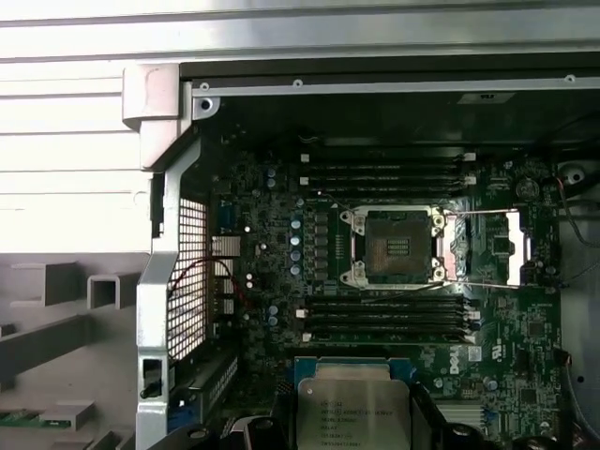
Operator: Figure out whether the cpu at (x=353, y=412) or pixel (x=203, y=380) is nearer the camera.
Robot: the cpu at (x=353, y=412)
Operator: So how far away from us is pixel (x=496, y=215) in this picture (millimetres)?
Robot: 329 mm
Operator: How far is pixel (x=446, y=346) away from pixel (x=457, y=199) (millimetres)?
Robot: 131 mm
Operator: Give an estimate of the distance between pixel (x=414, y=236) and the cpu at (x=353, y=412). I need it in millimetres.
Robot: 223 mm
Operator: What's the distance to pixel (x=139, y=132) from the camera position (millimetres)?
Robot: 204 mm
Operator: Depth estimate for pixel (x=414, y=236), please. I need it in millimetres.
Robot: 330 mm
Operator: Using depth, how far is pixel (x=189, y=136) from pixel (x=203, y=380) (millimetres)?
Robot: 158 mm
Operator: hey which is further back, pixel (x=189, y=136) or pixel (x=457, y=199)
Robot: pixel (x=457, y=199)
